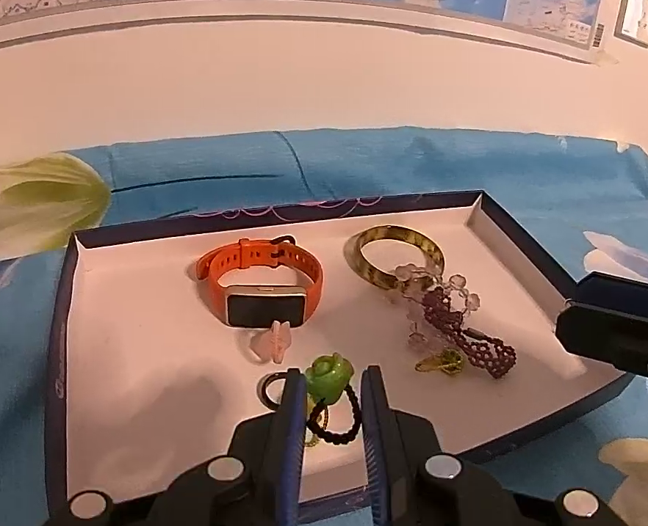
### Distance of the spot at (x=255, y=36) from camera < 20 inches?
Yes.

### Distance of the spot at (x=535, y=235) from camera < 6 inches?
No.

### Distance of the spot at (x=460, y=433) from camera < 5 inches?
No.

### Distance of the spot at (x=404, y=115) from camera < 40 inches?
Yes.

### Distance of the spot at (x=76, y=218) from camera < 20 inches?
Yes.

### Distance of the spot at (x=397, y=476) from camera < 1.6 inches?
No.

